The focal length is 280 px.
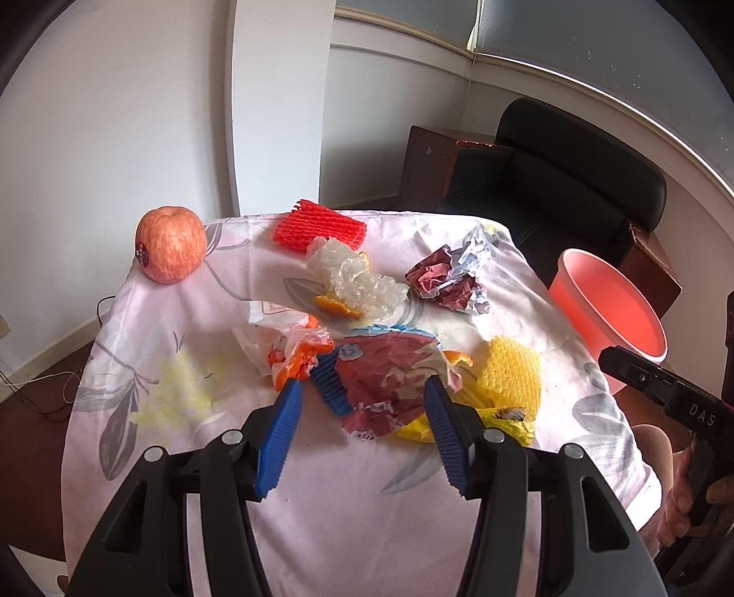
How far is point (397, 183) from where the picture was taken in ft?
4.539

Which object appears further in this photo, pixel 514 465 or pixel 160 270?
pixel 160 270

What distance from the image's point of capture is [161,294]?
23.6 cm

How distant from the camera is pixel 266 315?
0.189m

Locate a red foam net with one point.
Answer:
(319, 228)

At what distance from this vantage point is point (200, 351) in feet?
0.664

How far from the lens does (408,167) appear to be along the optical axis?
0.841 metres

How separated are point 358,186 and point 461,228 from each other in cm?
102.5

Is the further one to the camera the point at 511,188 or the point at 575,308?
the point at 511,188

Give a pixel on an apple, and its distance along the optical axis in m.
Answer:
(169, 244), 0.216 m

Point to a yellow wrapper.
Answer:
(504, 425)

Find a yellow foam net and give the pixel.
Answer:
(512, 374)

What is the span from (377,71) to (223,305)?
1172mm

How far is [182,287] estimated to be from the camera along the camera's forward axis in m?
0.247

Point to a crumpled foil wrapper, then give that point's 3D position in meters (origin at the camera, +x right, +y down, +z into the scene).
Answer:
(447, 279), at (0.080, -0.031, 0.267)

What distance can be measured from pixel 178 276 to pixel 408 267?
249 mm

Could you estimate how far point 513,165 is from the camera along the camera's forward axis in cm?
93.6

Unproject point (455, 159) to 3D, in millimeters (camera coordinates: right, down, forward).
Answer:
(264, -446, 711)

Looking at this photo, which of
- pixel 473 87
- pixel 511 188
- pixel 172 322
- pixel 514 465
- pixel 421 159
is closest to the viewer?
pixel 514 465

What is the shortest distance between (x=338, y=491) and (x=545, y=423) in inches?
6.87

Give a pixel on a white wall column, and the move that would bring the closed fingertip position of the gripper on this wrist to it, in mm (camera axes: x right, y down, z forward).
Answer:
[275,115], offset (-242, -563, 467)

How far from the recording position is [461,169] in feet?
2.504

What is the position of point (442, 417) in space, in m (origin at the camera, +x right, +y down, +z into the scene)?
(0.028, 0.038, 0.093)
